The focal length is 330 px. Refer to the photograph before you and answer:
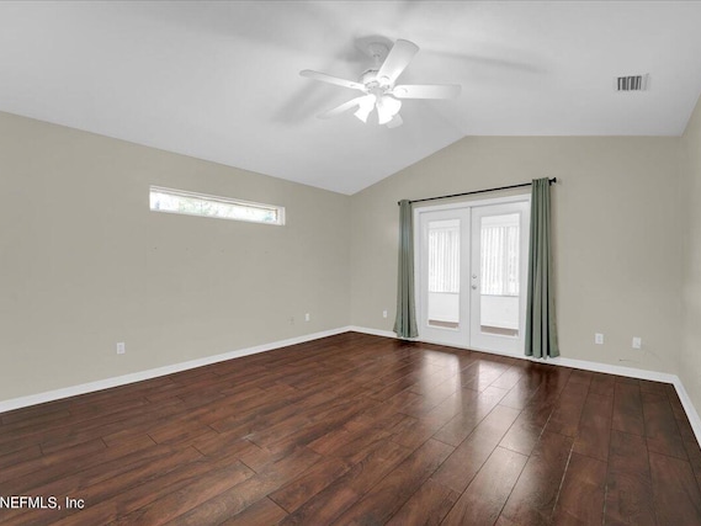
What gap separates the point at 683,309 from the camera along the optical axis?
11.0 ft

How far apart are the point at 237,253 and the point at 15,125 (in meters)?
2.42

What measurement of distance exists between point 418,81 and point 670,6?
1809 mm

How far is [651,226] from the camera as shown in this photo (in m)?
3.64

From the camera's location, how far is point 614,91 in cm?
288

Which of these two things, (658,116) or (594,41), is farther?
(658,116)

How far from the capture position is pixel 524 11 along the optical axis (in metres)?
2.11

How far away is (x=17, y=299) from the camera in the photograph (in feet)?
9.28

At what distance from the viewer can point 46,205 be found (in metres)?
2.98

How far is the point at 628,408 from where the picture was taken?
2.93m

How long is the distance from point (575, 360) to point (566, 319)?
1.62 feet

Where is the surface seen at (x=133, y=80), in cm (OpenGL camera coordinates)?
(-183, 154, -270)

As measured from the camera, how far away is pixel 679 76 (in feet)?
8.28

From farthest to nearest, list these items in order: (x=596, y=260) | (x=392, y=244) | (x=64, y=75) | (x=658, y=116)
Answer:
(x=392, y=244)
(x=596, y=260)
(x=658, y=116)
(x=64, y=75)

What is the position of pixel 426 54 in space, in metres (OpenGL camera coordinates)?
(0.64, 1.75, -2.76)

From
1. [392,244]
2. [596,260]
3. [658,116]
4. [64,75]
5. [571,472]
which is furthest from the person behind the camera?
[392,244]

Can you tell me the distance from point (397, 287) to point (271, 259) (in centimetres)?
219

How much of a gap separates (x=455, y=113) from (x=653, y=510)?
3886mm

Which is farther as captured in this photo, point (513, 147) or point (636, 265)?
point (513, 147)

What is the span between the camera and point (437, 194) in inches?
205

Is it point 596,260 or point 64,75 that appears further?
point 596,260

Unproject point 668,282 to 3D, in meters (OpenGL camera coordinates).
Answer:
(3.39, -0.21, -3.56)

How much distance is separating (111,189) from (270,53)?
7.25 ft
